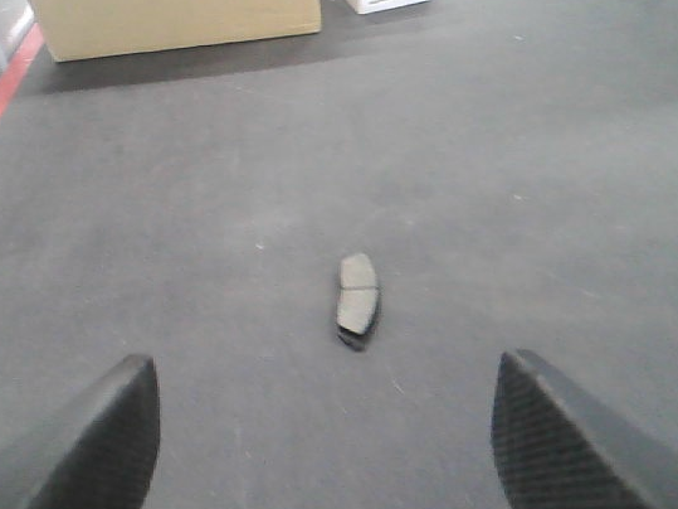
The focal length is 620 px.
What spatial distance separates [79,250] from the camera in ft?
2.129

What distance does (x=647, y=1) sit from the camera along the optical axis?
3.345 feet

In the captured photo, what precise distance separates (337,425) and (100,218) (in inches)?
15.08

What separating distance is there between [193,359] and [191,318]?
49mm

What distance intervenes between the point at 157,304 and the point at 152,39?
0.607 m

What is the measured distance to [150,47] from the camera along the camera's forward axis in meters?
1.022

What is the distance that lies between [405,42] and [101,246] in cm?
58.4

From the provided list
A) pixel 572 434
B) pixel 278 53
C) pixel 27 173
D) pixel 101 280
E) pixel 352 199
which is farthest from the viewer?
pixel 278 53

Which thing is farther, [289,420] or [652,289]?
[652,289]

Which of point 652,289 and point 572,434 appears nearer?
point 572,434

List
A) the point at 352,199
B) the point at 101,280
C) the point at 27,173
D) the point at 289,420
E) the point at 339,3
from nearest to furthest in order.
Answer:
the point at 289,420
the point at 101,280
the point at 352,199
the point at 27,173
the point at 339,3

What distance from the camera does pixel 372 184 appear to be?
2.285ft

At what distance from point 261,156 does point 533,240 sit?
1.122 feet

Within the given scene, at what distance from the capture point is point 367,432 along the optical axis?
46.0 centimetres

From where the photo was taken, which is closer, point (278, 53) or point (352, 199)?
point (352, 199)

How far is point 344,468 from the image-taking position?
44.1 cm

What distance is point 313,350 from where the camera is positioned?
0.522m

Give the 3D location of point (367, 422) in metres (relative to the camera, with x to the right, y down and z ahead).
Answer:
(0.021, 0.125, 0.467)

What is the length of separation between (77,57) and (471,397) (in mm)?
875

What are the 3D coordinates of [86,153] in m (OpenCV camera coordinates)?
(-0.327, -0.131, 0.801)

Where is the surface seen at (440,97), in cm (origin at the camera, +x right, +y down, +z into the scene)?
(13.7, -21.1, 83.6)

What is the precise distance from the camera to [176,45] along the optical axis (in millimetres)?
1025

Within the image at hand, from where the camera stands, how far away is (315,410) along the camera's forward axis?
47.8cm
